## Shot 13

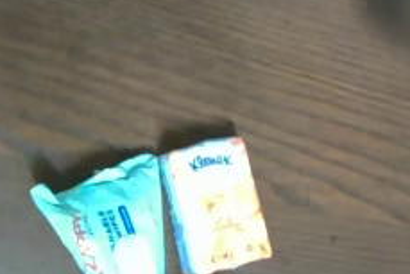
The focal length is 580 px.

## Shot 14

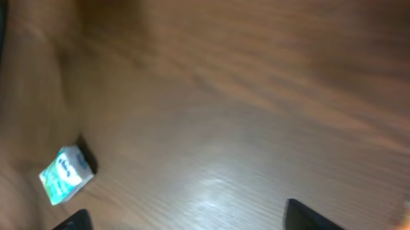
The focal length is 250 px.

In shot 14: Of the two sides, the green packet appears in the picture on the left.
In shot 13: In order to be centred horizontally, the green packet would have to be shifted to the right.
